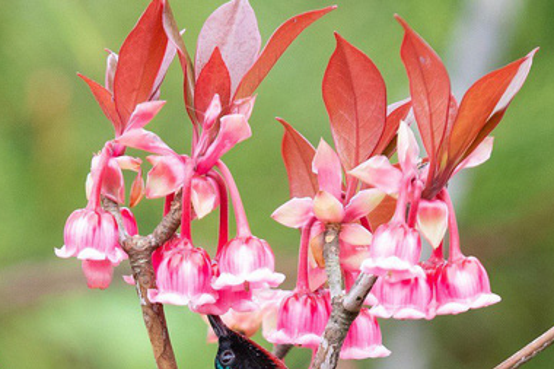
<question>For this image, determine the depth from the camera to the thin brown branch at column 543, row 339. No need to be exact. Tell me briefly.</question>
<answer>Roughly 0.47 metres.</answer>
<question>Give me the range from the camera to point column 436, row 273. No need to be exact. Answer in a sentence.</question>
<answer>It's roughly 0.51 metres from the lens.</answer>
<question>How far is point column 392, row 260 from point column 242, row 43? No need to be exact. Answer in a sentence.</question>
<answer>They're about 0.08 metres apart.</answer>
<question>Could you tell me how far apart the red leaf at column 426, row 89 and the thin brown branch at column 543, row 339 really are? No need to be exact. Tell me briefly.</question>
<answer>Estimated: 0.07 metres.</answer>
